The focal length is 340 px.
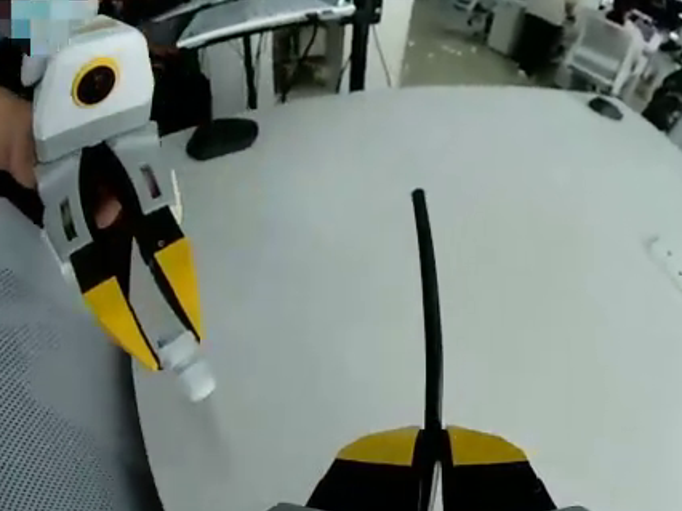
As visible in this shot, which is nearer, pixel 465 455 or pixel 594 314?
pixel 465 455

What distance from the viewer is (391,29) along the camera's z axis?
61.13 inches

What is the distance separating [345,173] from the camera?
0.38 metres

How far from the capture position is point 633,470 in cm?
15.2

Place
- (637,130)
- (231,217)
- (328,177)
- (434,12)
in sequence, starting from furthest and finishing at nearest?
1. (434,12)
2. (637,130)
3. (328,177)
4. (231,217)

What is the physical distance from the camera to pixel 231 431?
20.5cm

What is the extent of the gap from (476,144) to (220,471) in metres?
0.47

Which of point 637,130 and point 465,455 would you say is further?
point 637,130

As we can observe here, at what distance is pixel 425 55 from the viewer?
2.73 meters

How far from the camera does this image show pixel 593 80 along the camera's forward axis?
1.76m

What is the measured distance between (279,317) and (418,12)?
5.25 m

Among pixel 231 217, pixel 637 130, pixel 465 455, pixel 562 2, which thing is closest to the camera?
pixel 465 455

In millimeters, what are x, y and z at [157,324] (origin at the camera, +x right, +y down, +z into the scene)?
(-161, 56, 258)

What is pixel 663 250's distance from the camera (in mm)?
301

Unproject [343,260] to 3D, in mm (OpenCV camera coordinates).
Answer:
(2, 4, 297)

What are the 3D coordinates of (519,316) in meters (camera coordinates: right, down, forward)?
(0.149, 0.052, 0.255)

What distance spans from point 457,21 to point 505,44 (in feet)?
3.94

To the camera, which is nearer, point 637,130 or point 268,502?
point 268,502

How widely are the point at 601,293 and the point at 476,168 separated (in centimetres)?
21.4

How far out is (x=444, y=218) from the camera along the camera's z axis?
1.082ft

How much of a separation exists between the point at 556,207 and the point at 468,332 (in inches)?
8.74

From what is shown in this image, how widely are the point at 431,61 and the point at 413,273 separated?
3.00 m

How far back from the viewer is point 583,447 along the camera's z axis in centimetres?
17.5
